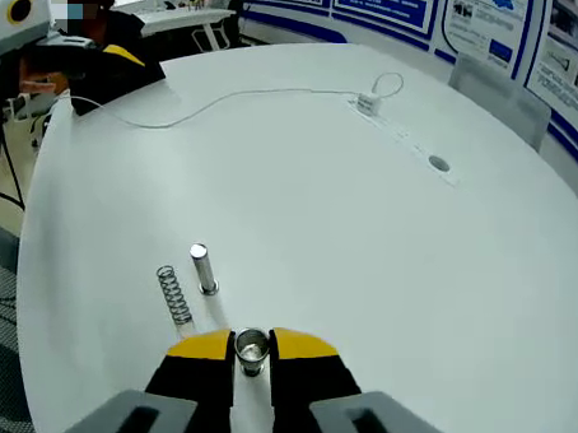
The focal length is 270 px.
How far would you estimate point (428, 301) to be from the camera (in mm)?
227

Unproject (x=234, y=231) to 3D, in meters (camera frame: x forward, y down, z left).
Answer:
(0.258, 0.015, 0.053)

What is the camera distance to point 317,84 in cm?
53.9

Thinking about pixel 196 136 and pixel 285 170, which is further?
pixel 196 136

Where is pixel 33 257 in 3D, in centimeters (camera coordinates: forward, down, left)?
(19.2, 5.2, 27.7)

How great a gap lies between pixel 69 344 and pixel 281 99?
48.7cm

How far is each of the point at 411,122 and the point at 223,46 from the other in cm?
221.0

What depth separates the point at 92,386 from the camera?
0.135 meters

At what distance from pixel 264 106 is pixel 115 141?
0.259m

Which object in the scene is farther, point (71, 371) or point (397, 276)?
point (397, 276)

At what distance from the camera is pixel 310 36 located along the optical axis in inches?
105.05

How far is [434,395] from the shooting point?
0.543 ft

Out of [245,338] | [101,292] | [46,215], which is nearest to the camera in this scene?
[245,338]

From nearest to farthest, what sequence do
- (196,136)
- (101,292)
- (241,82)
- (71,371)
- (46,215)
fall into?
(71,371)
(101,292)
(46,215)
(196,136)
(241,82)

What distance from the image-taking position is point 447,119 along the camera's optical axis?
532mm

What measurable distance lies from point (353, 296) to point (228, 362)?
0.168m

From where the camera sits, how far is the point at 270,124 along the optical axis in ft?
1.313

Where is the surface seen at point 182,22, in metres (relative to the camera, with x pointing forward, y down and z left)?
(1.519, -1.477, 0.759)

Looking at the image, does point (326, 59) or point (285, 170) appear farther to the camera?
point (326, 59)

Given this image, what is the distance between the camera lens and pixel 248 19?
3461 mm

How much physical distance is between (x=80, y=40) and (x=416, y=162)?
46.5 cm

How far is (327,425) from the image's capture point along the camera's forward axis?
0.158ft

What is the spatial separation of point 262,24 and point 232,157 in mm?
4053
